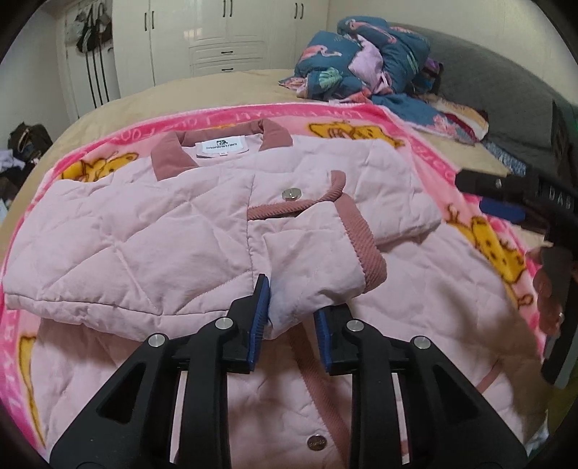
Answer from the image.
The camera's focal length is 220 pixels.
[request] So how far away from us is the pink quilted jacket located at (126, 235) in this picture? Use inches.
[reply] 5.3 in
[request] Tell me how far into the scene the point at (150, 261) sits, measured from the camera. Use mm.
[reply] 122 mm
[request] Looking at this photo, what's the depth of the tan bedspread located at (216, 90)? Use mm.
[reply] 797 mm
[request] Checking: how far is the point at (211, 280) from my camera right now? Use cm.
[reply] 12.3 cm
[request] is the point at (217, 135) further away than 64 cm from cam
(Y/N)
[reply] N
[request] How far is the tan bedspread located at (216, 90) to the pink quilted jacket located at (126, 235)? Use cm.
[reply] 92.2 cm
